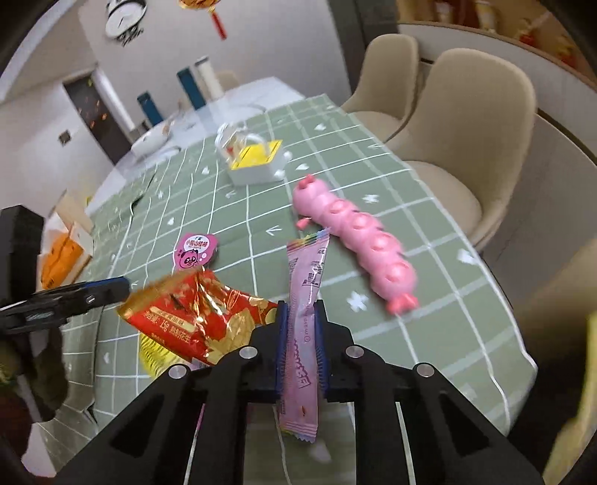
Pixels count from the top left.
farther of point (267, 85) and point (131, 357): point (267, 85)
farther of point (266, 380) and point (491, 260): point (491, 260)
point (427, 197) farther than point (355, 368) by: 12.7 cm
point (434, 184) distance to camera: 65.0 cm
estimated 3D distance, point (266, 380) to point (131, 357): 21.5 cm
